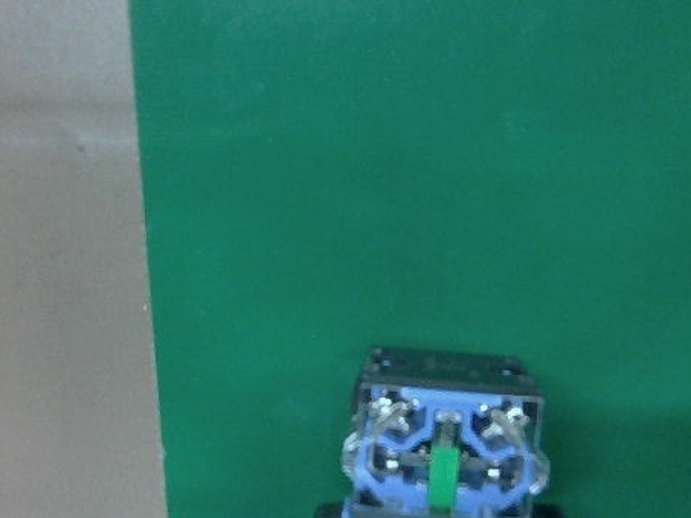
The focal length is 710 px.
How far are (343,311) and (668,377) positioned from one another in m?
0.07

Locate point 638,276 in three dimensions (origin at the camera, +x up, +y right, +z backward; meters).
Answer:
(-0.004, 0.060, -0.141)

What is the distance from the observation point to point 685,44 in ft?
0.43

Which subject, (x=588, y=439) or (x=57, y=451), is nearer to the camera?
(x=588, y=439)

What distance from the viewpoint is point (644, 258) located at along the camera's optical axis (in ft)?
0.46

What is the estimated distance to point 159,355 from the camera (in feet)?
0.50

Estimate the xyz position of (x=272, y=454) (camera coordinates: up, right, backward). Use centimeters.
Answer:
(-4.3, -1.6, -15.5)

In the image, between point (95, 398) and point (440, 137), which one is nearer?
point (440, 137)

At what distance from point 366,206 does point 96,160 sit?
0.11 m

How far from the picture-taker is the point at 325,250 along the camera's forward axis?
14.6 centimetres

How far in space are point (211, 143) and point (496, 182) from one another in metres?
0.06

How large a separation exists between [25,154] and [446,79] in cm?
14.5

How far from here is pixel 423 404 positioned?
13.4 centimetres

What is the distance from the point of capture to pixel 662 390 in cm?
14.4

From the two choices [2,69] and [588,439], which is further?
[2,69]

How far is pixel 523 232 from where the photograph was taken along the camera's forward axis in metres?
0.14

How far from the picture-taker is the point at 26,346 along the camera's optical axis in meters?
0.23

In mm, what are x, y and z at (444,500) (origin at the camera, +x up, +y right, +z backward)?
(-46, 19, -132)

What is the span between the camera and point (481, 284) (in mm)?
145

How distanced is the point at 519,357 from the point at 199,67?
0.287 ft
